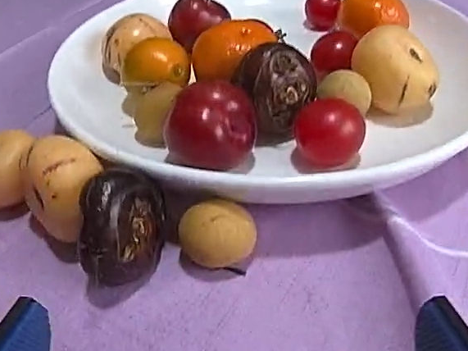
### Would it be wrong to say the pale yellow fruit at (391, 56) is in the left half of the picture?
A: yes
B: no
A

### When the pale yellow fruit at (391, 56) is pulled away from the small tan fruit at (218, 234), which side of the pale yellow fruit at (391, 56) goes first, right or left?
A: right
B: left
A

